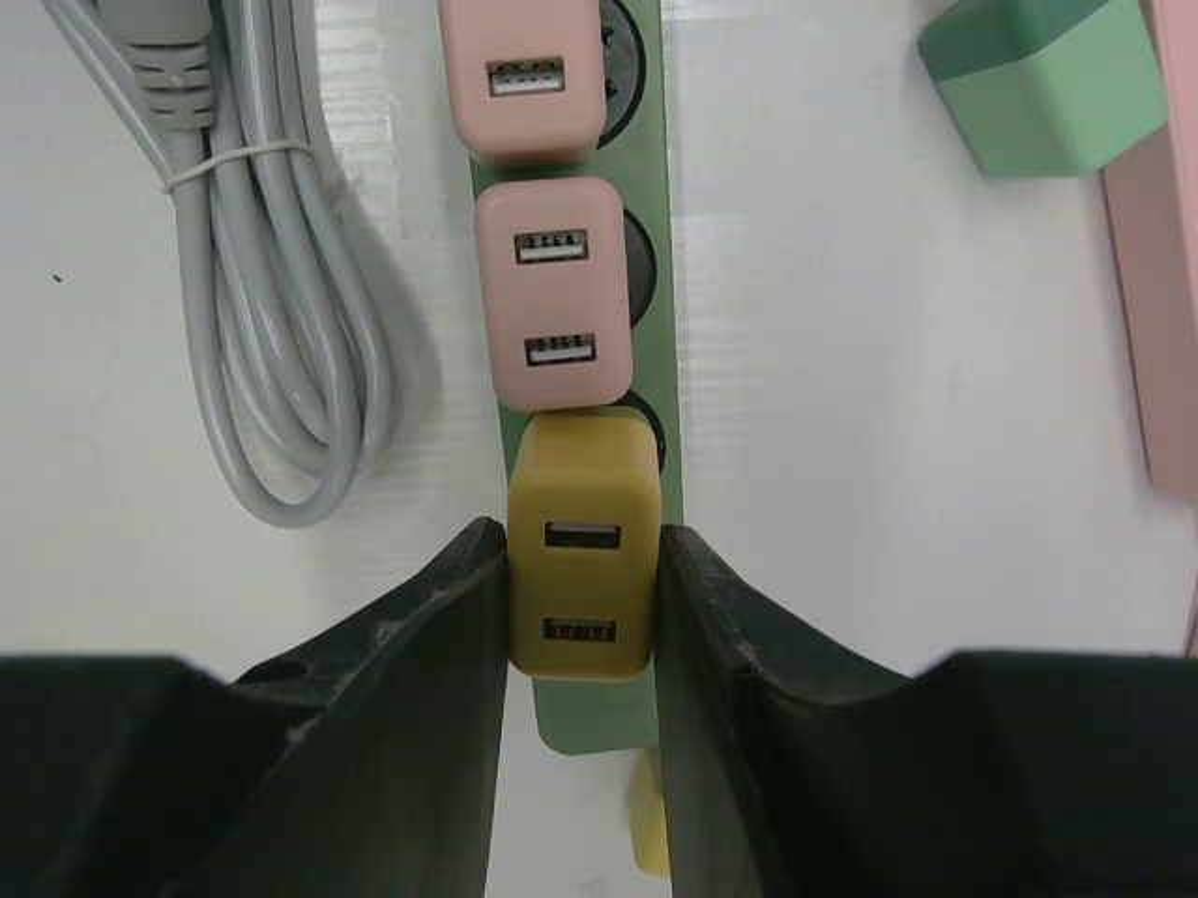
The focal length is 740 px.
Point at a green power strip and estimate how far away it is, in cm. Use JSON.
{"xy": [584, 719], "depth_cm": 20.9}
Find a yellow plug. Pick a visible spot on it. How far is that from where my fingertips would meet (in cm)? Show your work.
Where the fingertips would meet: pixel (581, 535), depth ≈ 14.9 cm
Yellow plug: pixel (584, 494), depth ≈ 12.0 cm
Ahead = object depth − fingertip depth = 12.0 − 14.9 = -2.9 cm
Right of the fingertips ≈ 0.1 cm
Down from the fingertips ≈ -1.0 cm
Total distance = √(ahead² + right² + down²) = √((-2.9)² + 0.1² + (-1.0)²) = 3.1 cm
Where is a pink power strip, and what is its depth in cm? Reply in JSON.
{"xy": [1154, 178], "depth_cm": 18.8}
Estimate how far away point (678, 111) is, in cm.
19.1
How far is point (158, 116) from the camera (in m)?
0.156
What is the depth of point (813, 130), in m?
0.195
